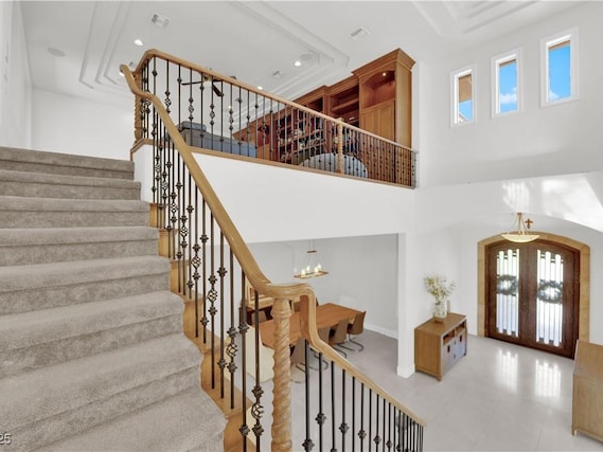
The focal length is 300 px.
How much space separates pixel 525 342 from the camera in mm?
6538

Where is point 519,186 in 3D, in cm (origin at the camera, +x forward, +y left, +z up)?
(433, -308, 55)

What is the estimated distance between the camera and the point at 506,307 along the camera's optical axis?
6.78 meters

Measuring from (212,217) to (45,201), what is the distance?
152 centimetres

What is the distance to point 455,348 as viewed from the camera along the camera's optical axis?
587 centimetres

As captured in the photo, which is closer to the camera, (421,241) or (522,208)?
(522,208)

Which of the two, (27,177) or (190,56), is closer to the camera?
(27,177)

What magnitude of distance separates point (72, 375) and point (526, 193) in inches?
206

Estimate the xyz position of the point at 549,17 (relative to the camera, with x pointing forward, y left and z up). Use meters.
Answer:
(4.94, -3.97, 3.35)

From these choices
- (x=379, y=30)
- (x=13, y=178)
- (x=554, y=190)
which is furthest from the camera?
(x=379, y=30)

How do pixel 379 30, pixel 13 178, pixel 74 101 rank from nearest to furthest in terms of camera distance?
pixel 13 178, pixel 379 30, pixel 74 101

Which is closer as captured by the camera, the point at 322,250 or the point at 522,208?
the point at 522,208

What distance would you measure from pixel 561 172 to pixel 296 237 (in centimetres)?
448

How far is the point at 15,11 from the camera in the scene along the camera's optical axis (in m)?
4.08

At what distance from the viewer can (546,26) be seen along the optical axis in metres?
4.98

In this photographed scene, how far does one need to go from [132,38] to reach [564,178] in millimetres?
7029

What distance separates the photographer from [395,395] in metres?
4.94

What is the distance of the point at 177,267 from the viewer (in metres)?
2.12

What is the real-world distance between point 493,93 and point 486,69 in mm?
490

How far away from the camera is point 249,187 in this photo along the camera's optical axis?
310 centimetres

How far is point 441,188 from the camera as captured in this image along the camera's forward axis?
5167 mm

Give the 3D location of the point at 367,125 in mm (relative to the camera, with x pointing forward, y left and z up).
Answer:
(6568, -1427, 2204)

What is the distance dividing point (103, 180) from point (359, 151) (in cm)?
397
